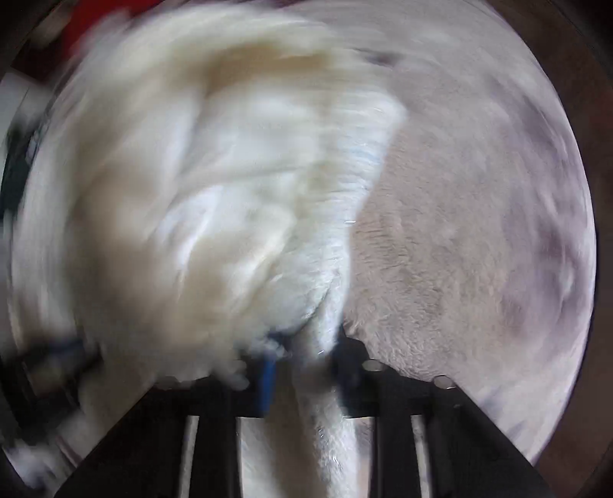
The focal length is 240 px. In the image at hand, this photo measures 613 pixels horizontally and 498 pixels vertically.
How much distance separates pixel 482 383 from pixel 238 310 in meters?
0.130

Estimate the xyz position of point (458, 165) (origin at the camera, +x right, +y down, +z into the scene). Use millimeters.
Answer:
(88, -55, 105)

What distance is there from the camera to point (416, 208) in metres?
0.102

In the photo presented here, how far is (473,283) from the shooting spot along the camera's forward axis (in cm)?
9.4

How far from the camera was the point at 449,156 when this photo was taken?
0.347 ft

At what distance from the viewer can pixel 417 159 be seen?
107 mm

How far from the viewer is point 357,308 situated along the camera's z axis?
0.099 metres

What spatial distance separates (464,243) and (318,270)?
0.076m

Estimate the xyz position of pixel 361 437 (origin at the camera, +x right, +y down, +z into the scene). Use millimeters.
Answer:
(26, 83, 85)

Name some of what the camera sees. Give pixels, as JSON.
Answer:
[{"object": "garment", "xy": [192, 192]}]

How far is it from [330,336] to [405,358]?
0.035 metres

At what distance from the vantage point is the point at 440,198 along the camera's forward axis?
0.337ft

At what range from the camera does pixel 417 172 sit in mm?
106

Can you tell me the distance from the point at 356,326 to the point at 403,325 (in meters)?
0.021

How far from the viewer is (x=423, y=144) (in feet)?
0.356
